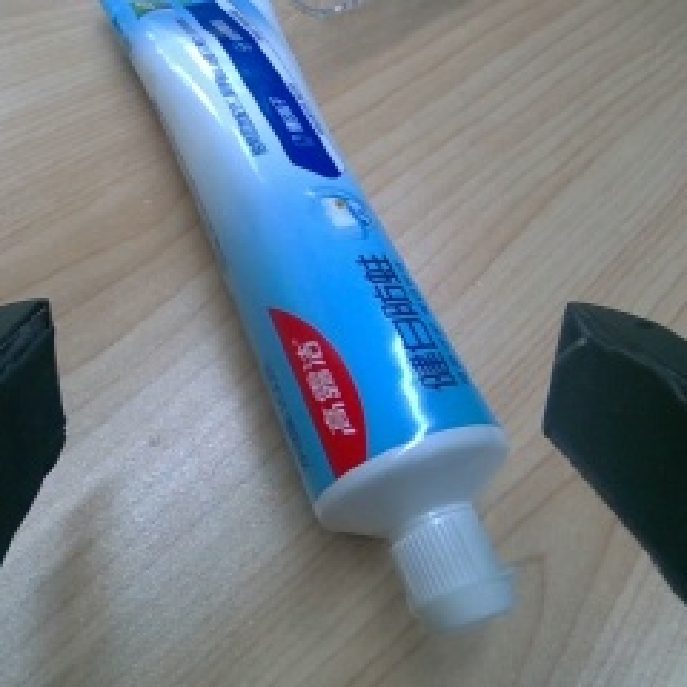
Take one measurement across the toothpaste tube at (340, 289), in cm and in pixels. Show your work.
Real size ≈ 3.5 cm
Endpoints: (246, 329), (405, 263)
Size in pixels = √((405 - 246)² + (329 - 263)²) = 172 px
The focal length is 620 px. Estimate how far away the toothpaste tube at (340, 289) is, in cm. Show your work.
Depth = focal length · real size / size in pixels = 620 · 3.5 / 172 = 12.6 cm
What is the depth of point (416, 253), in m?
0.17
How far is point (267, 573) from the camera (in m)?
0.12
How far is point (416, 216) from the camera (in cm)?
18.2
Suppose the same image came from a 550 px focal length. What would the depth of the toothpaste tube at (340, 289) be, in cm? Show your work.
Depth = focal length · real size / size in pixels = 550 · 3.5 / 172 = 11.2 cm
